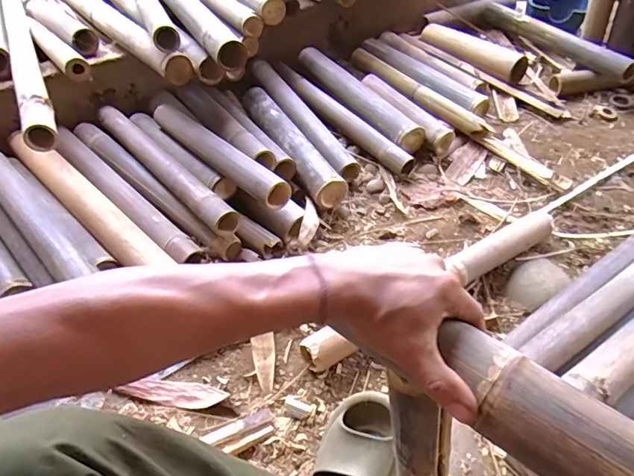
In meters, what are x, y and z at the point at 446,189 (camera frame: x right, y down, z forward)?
(0.303, -0.113, 1.073)

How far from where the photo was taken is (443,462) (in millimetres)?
431

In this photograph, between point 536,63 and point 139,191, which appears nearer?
point 139,191

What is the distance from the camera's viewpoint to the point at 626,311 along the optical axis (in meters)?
0.767

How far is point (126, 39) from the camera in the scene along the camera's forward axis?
1129 mm

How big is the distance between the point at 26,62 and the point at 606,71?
1.503 metres

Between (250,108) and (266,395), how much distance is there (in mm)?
787

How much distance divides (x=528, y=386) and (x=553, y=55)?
1467 millimetres

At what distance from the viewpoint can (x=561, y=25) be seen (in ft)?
4.842

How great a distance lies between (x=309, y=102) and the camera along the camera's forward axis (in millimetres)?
1266

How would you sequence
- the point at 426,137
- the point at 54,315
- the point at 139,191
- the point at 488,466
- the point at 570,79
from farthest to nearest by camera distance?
the point at 570,79, the point at 426,137, the point at 139,191, the point at 488,466, the point at 54,315

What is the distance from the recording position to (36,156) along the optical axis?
3.355 feet

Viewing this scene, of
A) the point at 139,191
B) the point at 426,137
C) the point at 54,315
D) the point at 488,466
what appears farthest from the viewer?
the point at 426,137

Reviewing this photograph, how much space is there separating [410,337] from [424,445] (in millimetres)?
145

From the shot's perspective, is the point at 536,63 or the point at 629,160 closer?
the point at 629,160

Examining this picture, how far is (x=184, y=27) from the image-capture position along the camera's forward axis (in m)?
1.081

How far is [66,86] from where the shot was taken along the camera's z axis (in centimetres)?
114.9

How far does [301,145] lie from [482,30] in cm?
96.6

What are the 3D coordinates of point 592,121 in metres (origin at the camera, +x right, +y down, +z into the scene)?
(0.768, -0.323, 1.275)

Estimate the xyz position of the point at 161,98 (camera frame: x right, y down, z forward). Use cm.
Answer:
(-42.9, -38.4, 126.3)

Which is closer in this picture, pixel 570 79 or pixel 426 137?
pixel 426 137

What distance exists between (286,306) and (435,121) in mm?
991

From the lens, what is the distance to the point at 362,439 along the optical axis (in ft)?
1.957
